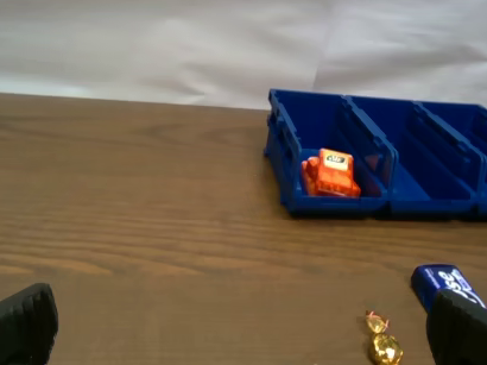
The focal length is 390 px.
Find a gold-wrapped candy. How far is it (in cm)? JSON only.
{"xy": [386, 352], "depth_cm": 26.8}
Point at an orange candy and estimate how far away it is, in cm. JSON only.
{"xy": [326, 169], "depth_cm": 39.8}
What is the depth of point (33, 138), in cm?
47.7
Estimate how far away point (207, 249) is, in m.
0.349
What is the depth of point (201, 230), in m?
0.371
